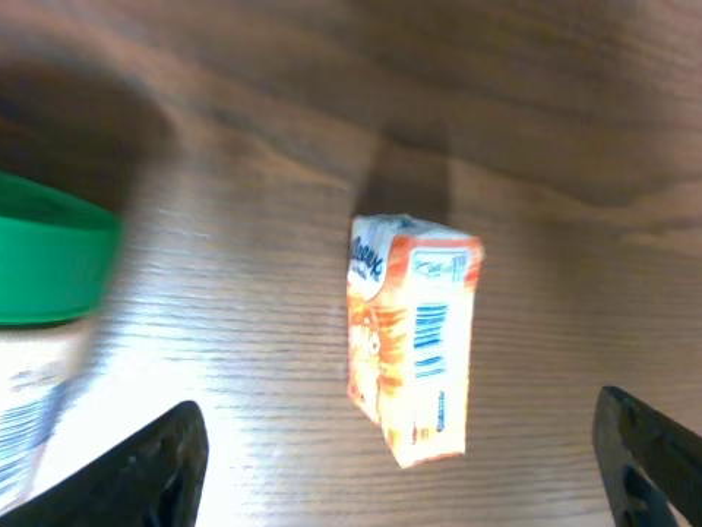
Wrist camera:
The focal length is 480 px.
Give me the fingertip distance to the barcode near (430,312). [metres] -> around 0.05 meters
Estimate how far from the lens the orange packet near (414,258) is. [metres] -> around 0.13 meters
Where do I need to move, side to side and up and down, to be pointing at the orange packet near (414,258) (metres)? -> right by 0.01 meters and up by 0.02 meters
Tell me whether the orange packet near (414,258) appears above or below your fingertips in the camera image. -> above
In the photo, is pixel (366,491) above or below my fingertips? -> below
